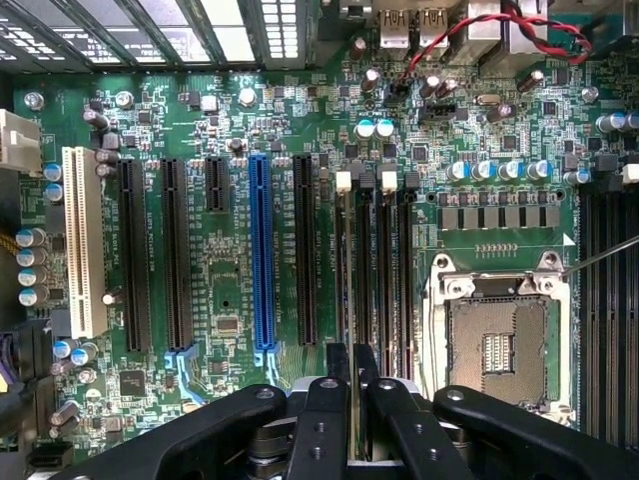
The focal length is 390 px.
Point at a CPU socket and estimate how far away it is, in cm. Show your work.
Location: (494, 340)
Edges: (417, 339), (572, 336)
Size in pixels = sqrt((572 - 417)^2 + (339 - 336)^2) = 155 px
Physical size: about 8.1 cm
Distance = focal length * physical size / size in pixels = 390 * 8.1 / 155 = 20.4 cm
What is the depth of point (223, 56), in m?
0.176
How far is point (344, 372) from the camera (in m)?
0.127
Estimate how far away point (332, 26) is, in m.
0.181
